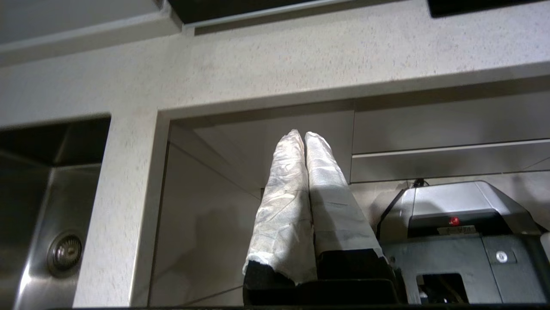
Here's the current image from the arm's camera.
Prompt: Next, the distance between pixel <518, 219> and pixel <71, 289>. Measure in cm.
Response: 125.1

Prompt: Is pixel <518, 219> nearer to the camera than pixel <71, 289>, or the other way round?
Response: pixel <71, 289>

